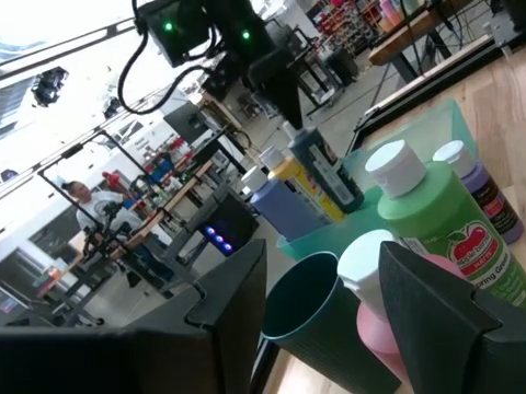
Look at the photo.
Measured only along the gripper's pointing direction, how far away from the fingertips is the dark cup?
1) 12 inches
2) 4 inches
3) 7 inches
2)
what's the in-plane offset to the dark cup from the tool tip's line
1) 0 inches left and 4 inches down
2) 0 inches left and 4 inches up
1)
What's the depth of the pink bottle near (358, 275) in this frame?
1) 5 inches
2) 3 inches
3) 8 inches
1)
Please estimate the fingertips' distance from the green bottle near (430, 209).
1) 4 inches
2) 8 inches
1)
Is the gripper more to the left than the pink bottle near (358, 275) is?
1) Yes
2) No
1)
